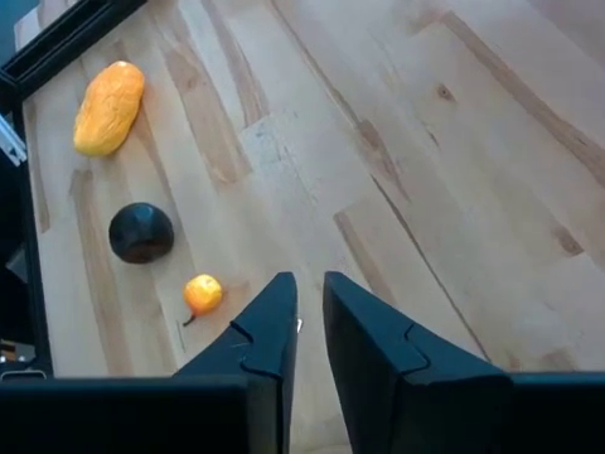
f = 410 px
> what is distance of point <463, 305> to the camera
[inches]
11.2 in
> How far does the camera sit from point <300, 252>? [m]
0.339 m
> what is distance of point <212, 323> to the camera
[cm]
34.7 cm
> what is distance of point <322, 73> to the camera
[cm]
38.9 cm
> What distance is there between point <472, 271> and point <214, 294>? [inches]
7.7 in
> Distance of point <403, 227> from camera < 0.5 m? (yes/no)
yes
